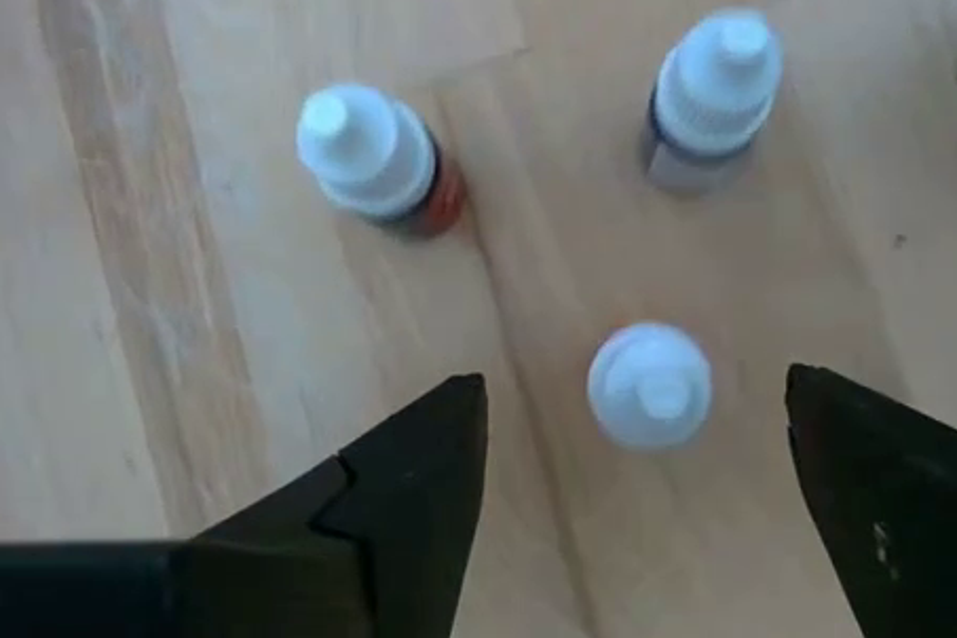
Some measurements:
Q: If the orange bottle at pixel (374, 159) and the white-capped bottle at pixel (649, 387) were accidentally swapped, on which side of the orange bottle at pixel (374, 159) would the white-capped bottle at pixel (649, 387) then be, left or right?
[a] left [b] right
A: a
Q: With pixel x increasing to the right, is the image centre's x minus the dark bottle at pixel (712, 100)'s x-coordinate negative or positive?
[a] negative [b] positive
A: a
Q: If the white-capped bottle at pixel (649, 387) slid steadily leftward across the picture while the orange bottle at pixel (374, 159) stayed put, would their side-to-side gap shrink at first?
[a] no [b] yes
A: b
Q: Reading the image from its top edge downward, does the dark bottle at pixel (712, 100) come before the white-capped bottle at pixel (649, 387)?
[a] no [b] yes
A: b
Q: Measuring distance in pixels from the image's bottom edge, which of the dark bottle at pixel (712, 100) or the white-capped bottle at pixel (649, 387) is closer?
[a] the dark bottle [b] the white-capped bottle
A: b
